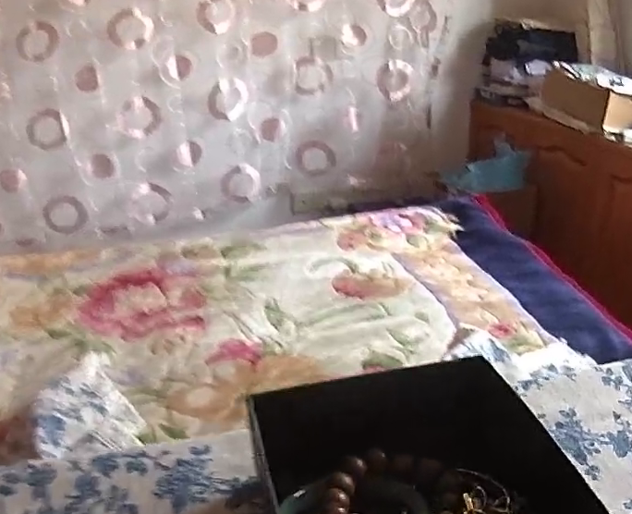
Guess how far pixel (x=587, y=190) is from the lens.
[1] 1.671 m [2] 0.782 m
1
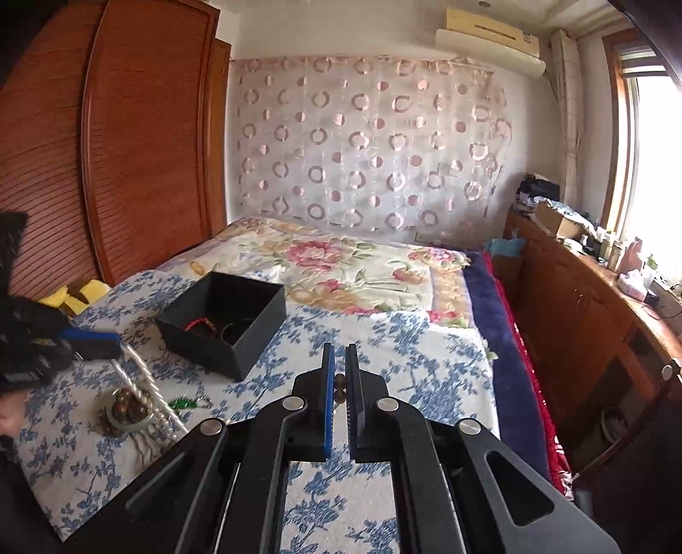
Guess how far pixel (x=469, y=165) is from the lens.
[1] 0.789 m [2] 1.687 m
2
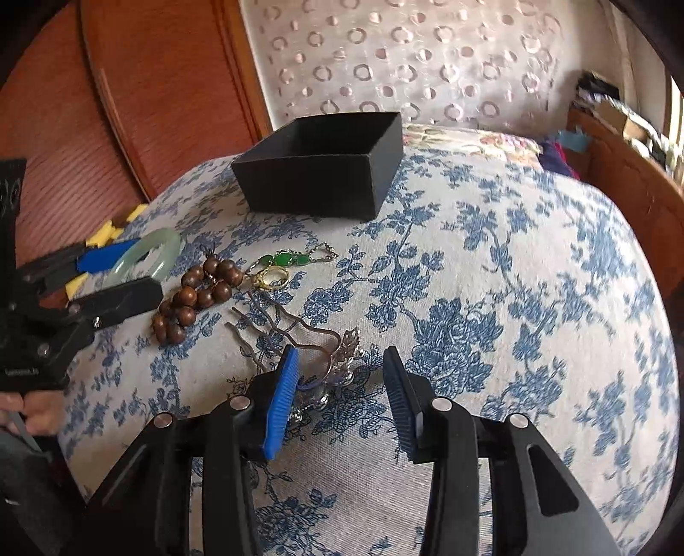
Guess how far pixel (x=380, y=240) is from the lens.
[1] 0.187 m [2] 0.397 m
1
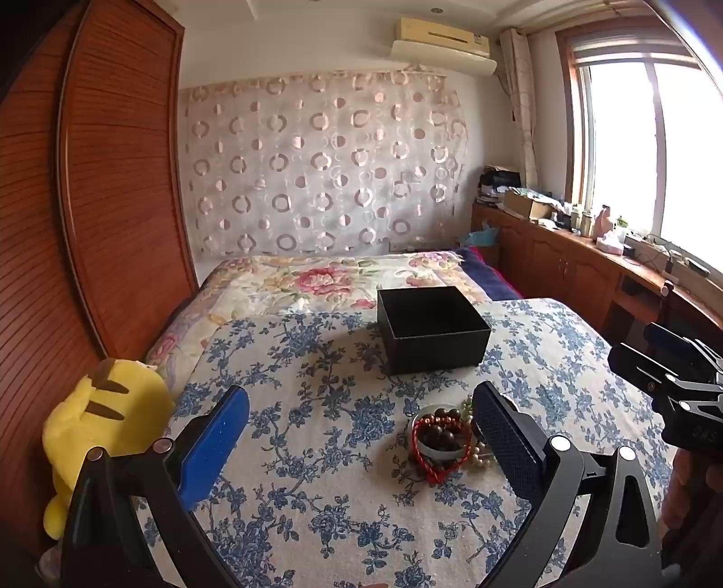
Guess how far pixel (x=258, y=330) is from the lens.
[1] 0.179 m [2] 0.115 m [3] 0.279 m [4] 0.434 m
4
